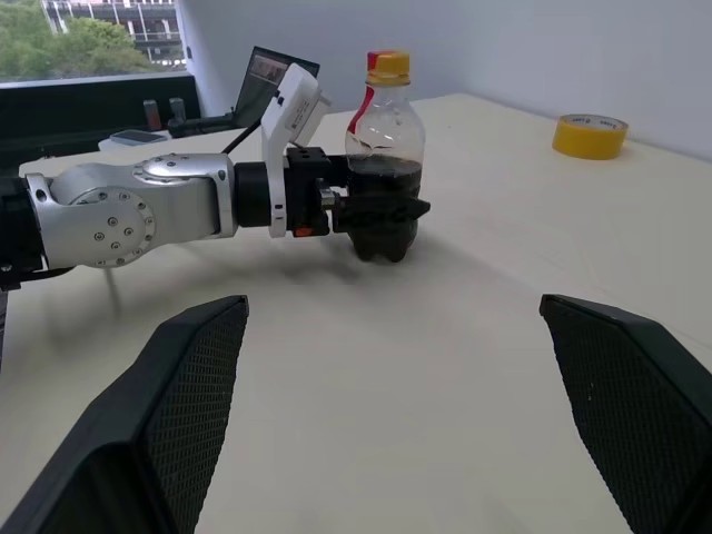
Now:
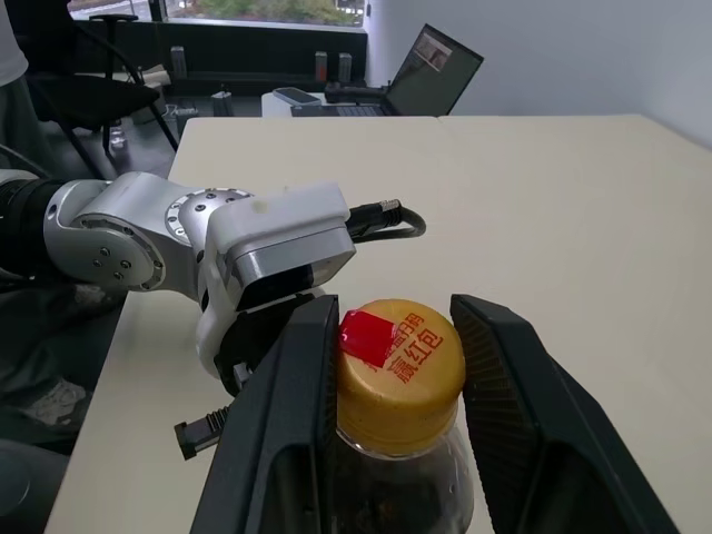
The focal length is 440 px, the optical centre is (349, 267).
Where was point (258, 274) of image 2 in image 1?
moved
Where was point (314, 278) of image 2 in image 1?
moved
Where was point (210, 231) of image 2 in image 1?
moved
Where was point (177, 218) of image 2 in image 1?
moved
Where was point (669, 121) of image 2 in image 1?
[483, 94]
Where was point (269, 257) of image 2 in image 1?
moved
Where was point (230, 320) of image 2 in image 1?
moved
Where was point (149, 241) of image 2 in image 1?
moved
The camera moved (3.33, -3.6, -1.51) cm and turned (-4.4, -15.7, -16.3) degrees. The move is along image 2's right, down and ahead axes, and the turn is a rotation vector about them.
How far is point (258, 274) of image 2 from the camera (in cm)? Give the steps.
In image 1: it moved, so can't triangulate
Depth by eye: about 13.4 cm
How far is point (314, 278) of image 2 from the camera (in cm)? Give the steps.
In image 1: it moved, so can't triangulate
Depth by eye: about 15.7 cm
